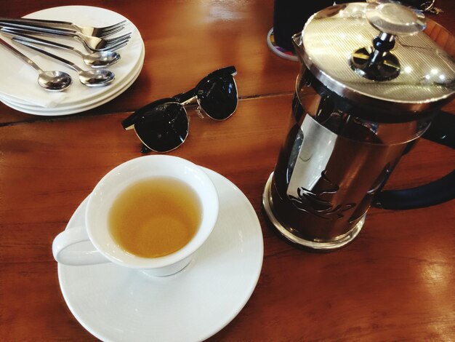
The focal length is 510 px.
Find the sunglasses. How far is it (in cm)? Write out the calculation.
Location: (174, 114)
Edges: (137, 136), (235, 84)
Size in the image = sqrt((235 - 137)^2 + (136 - 84)^2) = 111 px
True size ≈ 11.9 cm
Distance from the camera = focal length * true size / size in the image = 510 * 11.9 / 111 = 54.7 cm
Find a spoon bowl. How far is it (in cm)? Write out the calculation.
Location: (101, 58)
Edges: (83, 60), (119, 57)
Size in the image = sqrt((119 - 83)^2 + (60 - 57)^2) = 36 px
True size ≈ 4.1 cm
Distance from the camera = focal length * true size / size in the image = 510 * 4.1 / 36 = 58.1 cm
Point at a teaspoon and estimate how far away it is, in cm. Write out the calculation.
Location: (83, 73)
Edges: (12, 38), (109, 83)
Size in the image = sqrt((109 - 12)^2 + (83 - 38)^2) = 107 px
True size ≈ 11.8 cm
Distance from the camera = focal length * true size / size in the image = 510 * 11.8 / 107 = 56.2 cm
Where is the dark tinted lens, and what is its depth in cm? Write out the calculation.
Location: (163, 127)
Edges: (140, 139), (186, 115)
Size in the image = sqrt((186 - 140)^2 + (139 - 115)^2) = 52 px
True size ≈ 5.5 cm
Distance from the camera = focal length * true size / size in the image = 510 * 5.5 / 52 = 53.9 cm
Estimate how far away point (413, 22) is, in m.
0.346
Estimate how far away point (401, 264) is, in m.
0.461
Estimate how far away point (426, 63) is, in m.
0.367
